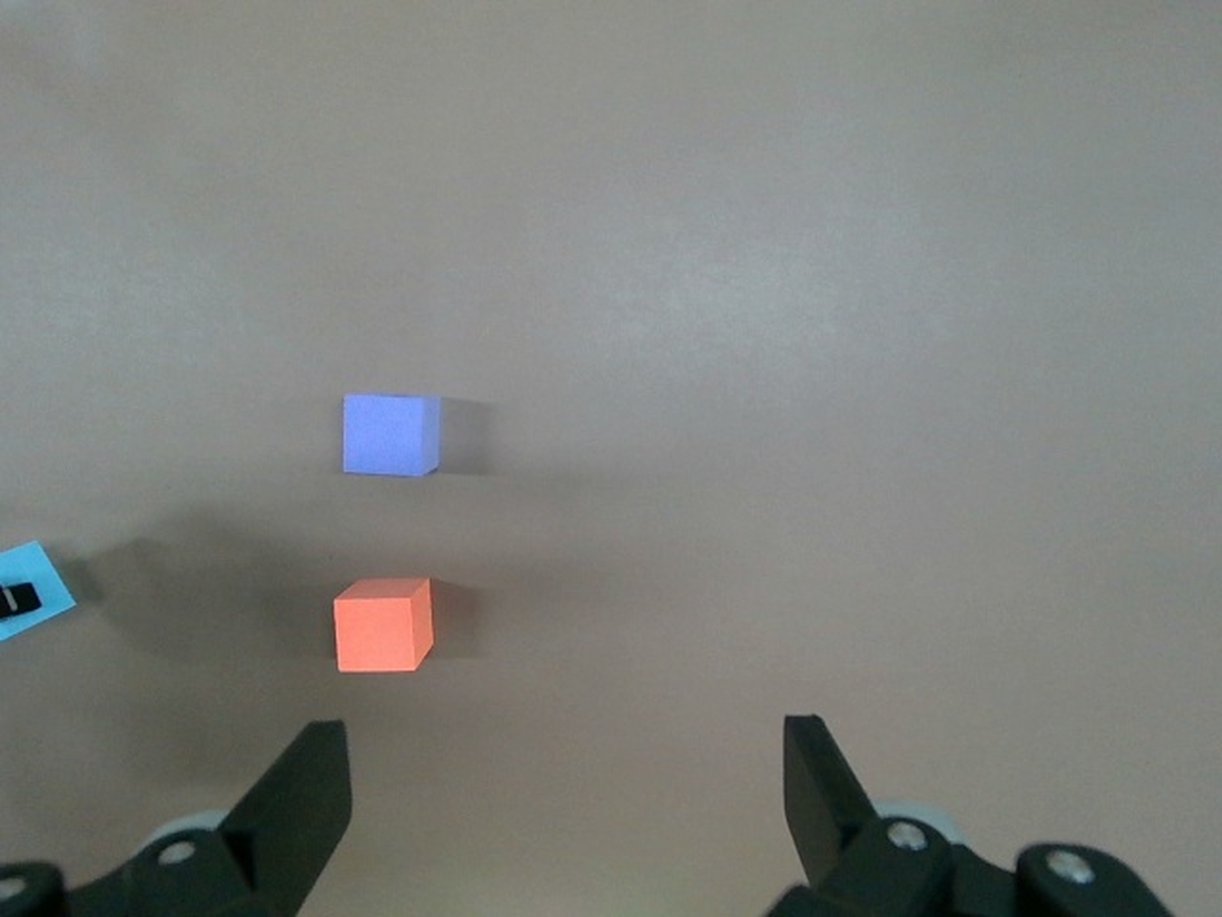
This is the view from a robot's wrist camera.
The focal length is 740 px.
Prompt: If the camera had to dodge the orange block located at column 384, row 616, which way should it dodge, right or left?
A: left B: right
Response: B

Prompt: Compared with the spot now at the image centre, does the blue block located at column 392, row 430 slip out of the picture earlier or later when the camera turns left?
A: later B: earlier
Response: A

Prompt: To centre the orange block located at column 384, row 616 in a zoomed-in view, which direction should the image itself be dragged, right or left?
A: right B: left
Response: A

